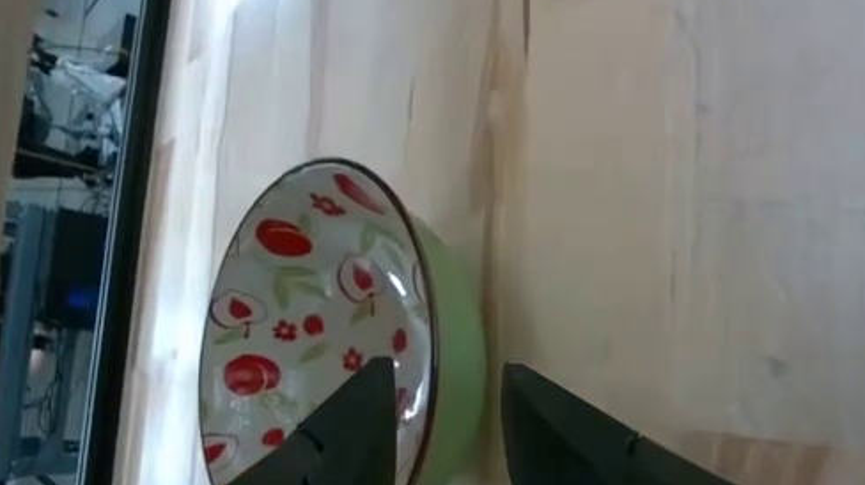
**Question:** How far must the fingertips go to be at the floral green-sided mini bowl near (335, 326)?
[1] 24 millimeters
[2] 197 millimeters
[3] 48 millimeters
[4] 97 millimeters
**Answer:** [4] 97 millimeters

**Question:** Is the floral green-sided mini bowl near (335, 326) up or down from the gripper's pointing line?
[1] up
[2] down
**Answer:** [2] down

